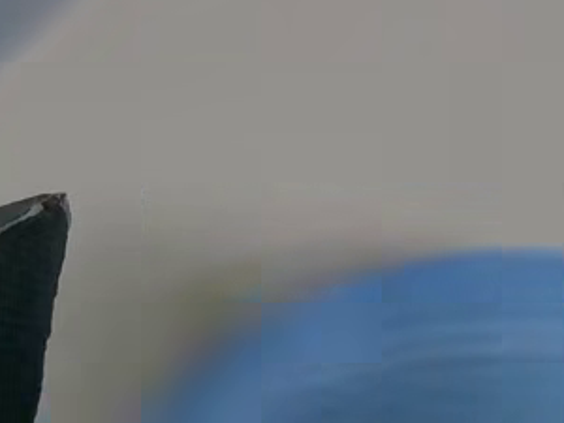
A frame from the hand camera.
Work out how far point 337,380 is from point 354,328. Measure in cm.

About 1.4 centimeters.

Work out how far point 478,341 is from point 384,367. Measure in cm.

About 2.2 centimeters.

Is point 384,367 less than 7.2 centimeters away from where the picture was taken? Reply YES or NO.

NO.

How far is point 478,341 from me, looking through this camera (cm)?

About 17.0 centimeters.

